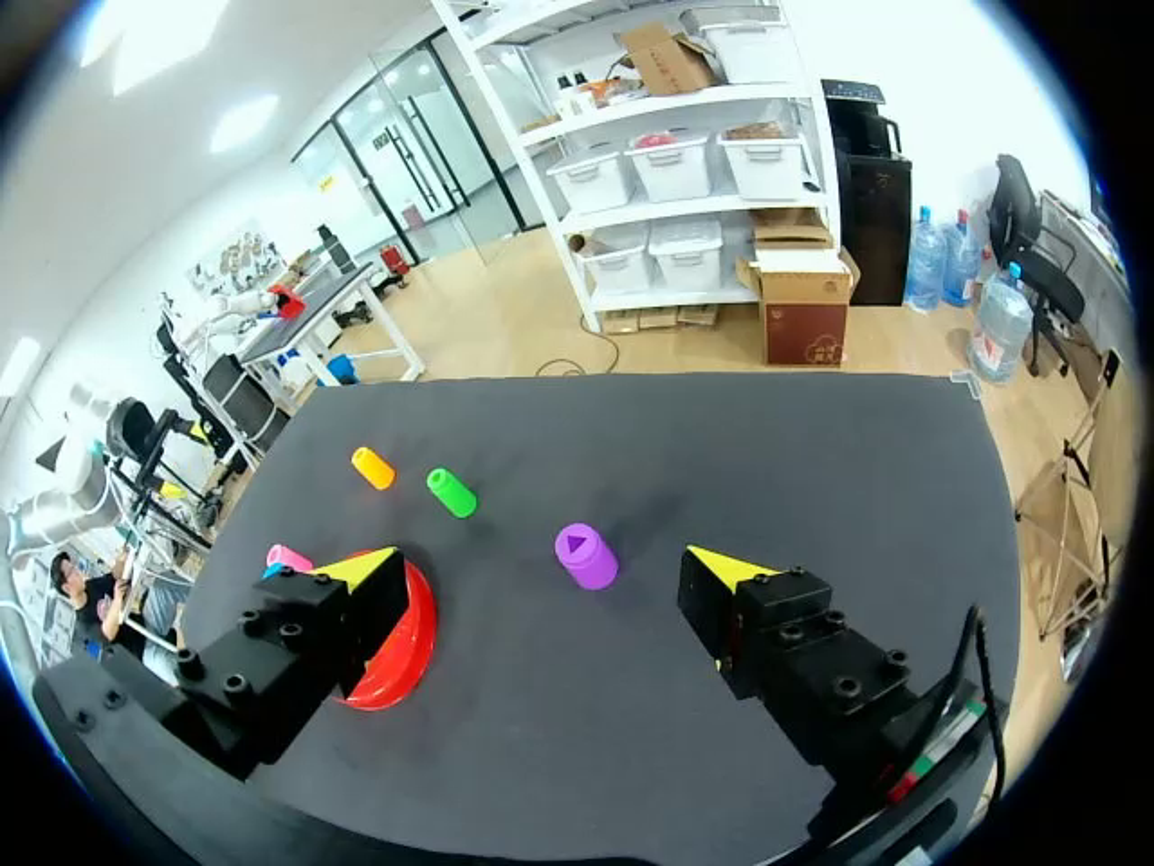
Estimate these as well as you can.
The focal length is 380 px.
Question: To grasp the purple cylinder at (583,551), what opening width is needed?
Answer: 0.031 m

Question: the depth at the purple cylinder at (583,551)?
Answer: 0.245 m

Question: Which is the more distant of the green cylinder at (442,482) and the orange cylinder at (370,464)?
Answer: the orange cylinder

